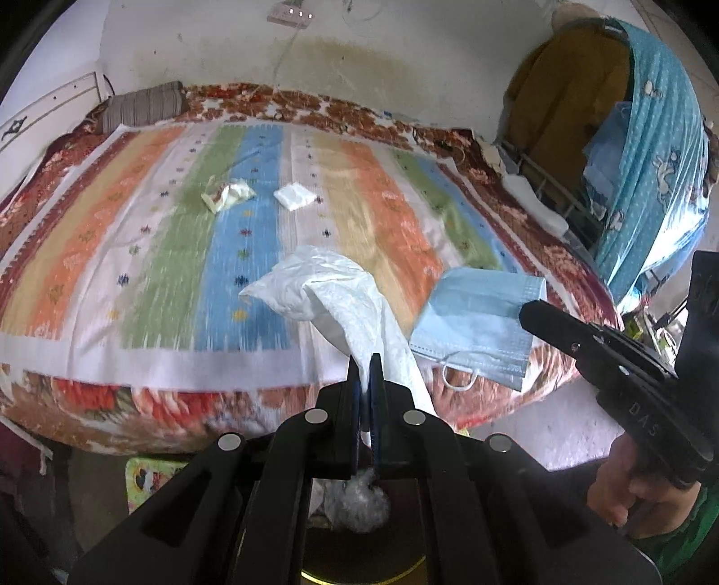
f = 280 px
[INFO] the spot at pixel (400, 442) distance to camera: 0.070 metres.
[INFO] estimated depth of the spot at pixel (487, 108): 1.099 metres.
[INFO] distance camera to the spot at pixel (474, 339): 0.163 metres.
